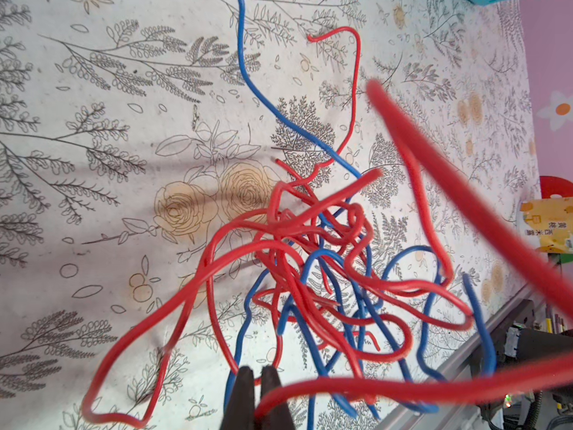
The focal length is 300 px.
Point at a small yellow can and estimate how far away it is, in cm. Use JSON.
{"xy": [551, 220], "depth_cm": 40.5}
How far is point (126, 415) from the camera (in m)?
0.134
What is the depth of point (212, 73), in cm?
16.7
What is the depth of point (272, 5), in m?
0.195
